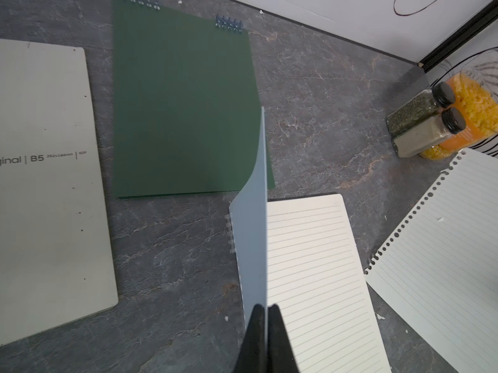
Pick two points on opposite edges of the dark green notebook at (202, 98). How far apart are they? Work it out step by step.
True span ≈ 18.6 cm
Edge pixels: (114, 98), (258, 99)
Span in pixels = √((258 − 114)² + (99 − 98)²) = 144 px
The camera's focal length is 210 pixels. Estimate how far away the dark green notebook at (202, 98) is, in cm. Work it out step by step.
Distance from the camera = focal length × true span / span in pixels = 210 × 18.6 / 144 = 27.1 cm
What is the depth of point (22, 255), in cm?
17.6
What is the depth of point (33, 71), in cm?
21.5
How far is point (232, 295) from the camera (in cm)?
23.9
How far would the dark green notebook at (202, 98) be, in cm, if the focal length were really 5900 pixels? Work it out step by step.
Distance from the camera = focal length × true span / span in pixels = 5900 × 18.6 / 144 = 762.1 cm
